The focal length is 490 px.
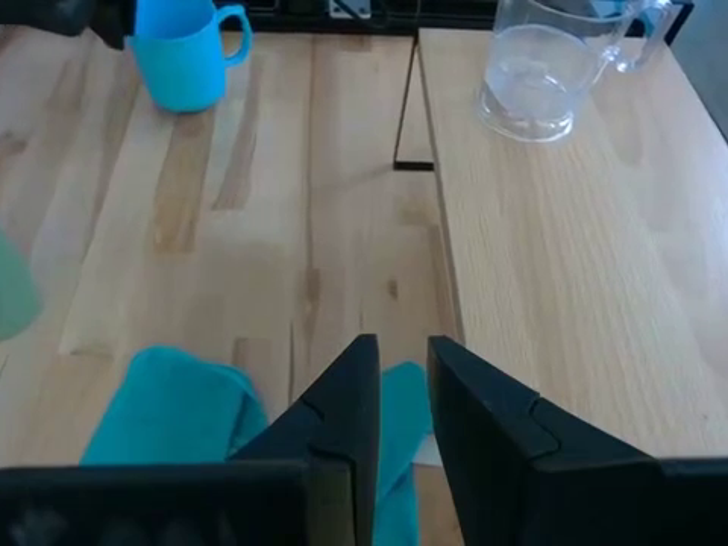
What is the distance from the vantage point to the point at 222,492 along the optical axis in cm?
3.5

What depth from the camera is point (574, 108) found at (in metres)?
0.314

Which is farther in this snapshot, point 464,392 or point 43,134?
point 43,134

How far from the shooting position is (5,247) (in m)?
0.340

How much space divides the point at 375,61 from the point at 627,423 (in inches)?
19.43

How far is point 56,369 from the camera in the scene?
363mm

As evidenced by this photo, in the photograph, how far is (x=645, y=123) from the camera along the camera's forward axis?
12.91 inches

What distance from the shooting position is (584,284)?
0.255 meters

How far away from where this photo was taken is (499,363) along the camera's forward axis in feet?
0.753

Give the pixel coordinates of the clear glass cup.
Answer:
(537, 69)

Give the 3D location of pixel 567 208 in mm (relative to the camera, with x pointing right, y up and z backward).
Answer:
(118, 37, -283)

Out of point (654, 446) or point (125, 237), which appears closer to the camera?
point (654, 446)

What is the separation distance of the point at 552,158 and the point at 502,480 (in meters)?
0.275

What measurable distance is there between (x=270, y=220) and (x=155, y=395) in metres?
0.180

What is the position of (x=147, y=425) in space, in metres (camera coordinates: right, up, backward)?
(-0.144, -0.102, -0.329)

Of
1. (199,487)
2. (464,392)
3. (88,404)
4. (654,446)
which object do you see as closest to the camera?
(199,487)

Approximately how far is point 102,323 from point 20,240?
4.64 inches

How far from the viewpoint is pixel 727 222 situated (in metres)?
0.284
